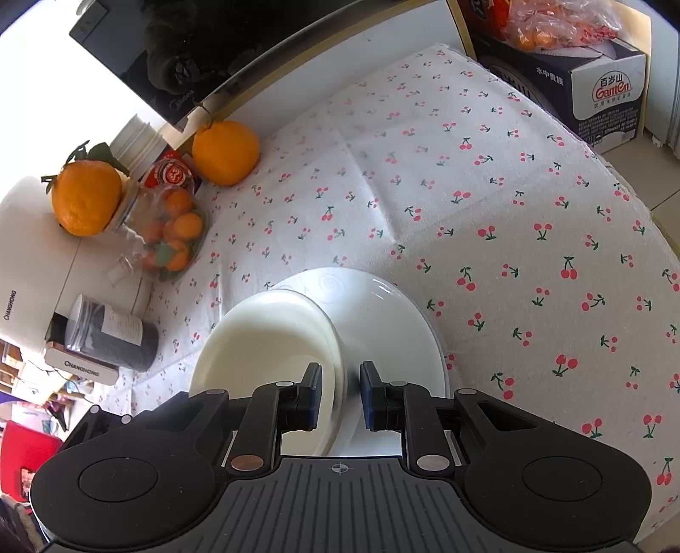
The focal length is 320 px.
Farther one, the surface at 364,483 or the dark jar? Reply in plain English. The dark jar.
At which pixel can you see a bowl, and how far away, in cm? 264,340, 17 cm
